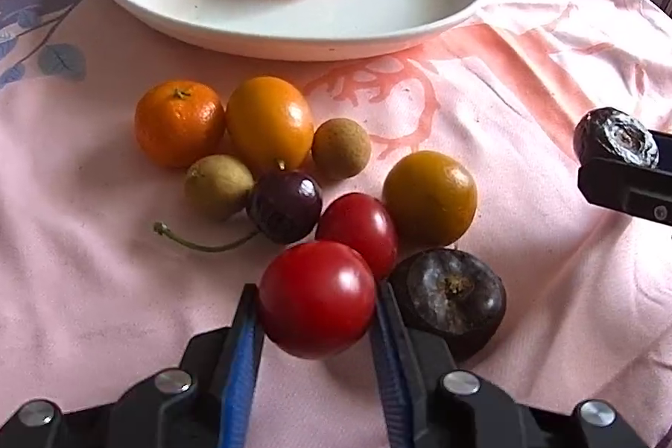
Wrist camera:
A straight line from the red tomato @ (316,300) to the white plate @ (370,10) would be twenty centimetres long.
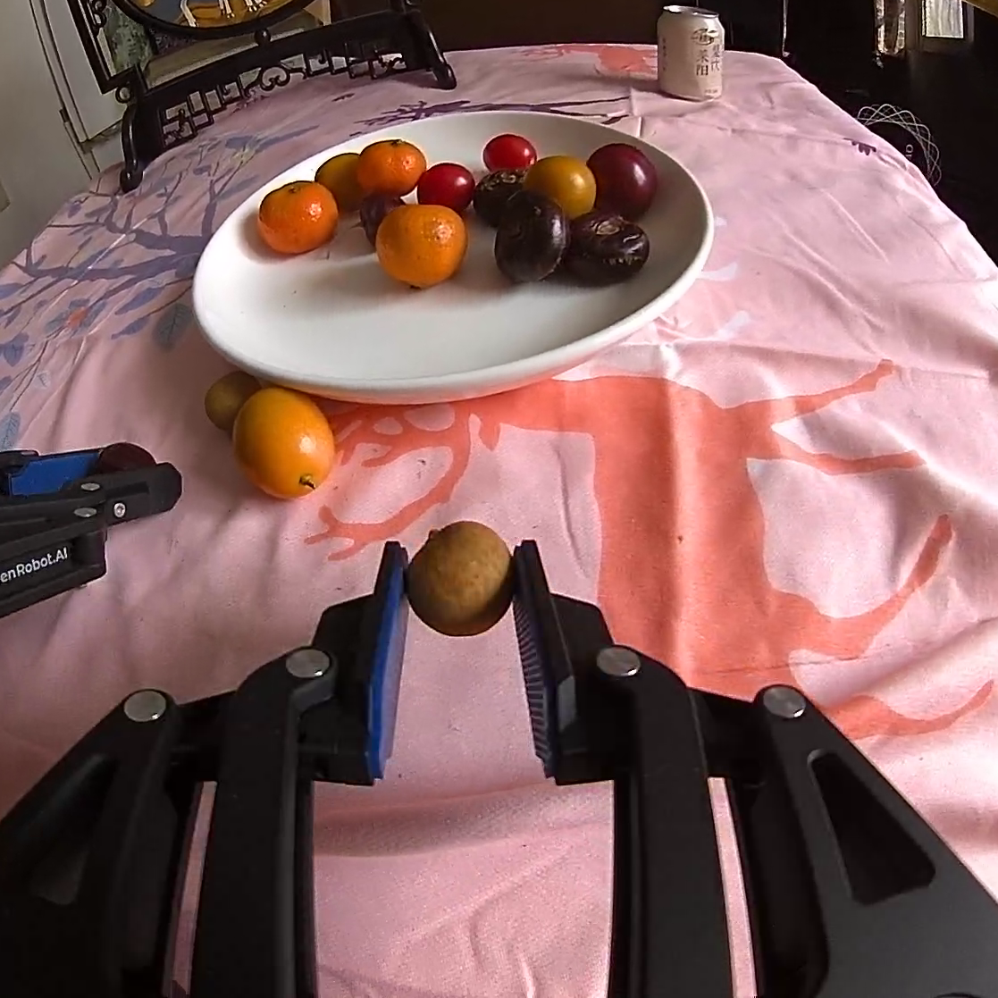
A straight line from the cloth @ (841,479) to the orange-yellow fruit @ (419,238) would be nineteen centimetres long.
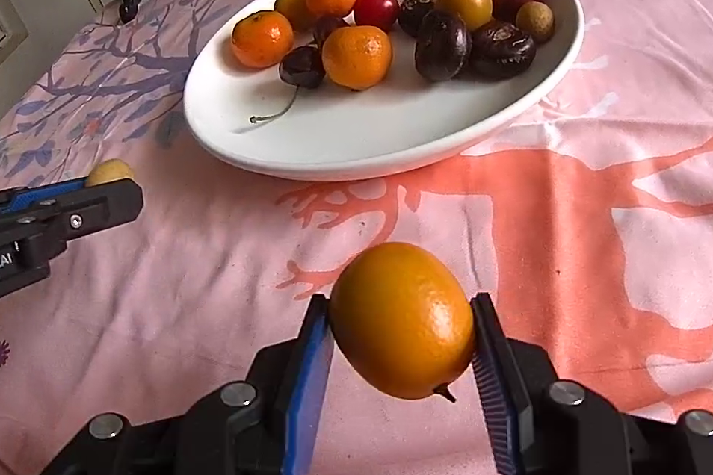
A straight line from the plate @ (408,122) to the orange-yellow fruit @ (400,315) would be sixteen centimetres long.
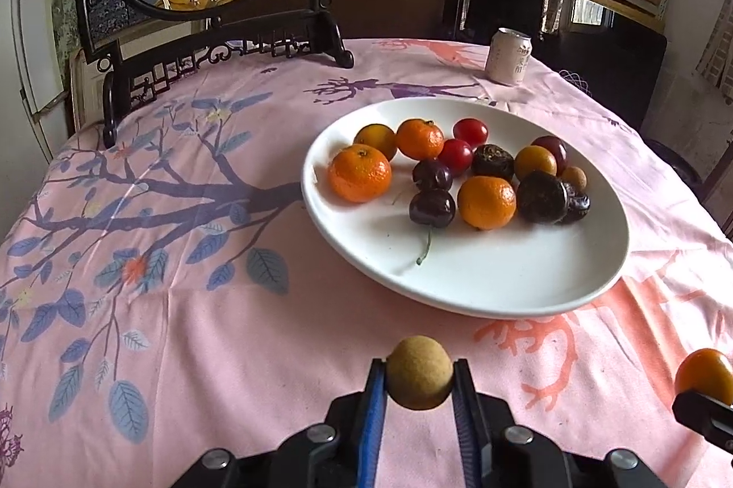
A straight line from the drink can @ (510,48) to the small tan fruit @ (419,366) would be fifty-two centimetres long.
